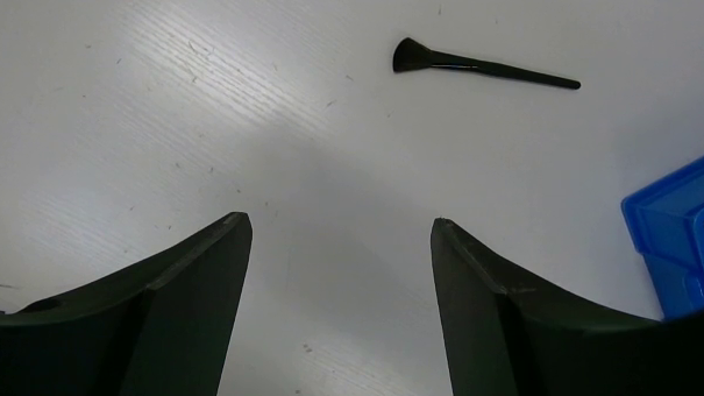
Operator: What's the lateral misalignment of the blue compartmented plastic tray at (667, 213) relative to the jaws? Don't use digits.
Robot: Right: twenty-six centimetres.
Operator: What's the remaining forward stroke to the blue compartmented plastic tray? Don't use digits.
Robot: Thirteen centimetres.
